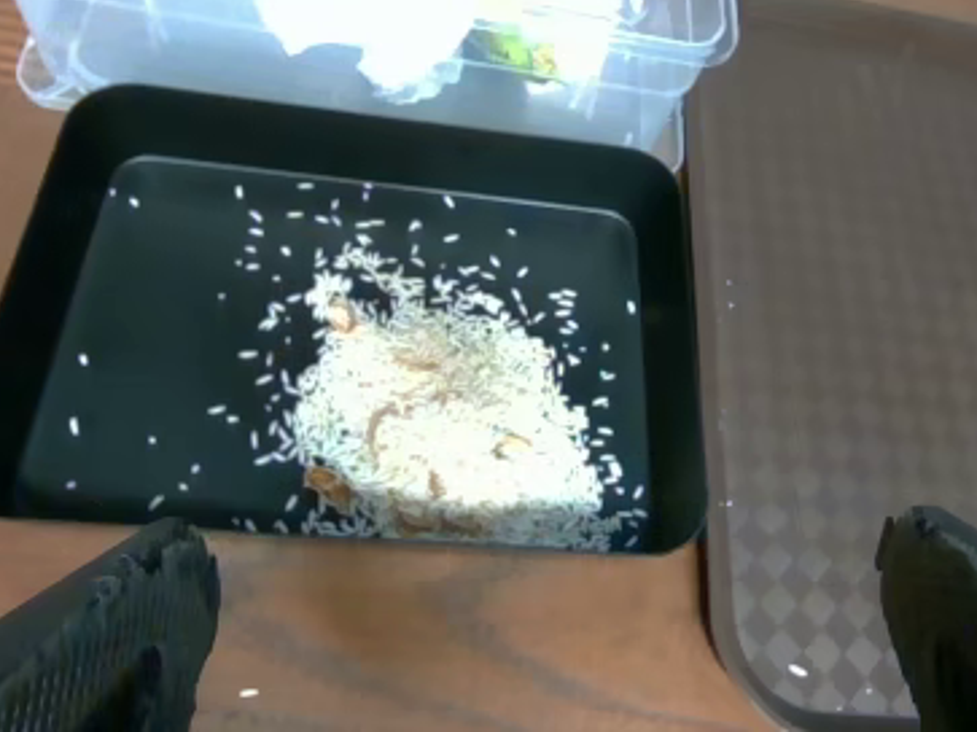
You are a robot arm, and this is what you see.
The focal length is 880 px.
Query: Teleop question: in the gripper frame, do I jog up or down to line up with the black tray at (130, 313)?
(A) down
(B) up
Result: A
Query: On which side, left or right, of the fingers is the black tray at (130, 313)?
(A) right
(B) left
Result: B
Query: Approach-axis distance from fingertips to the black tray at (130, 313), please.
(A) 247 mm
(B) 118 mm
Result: A
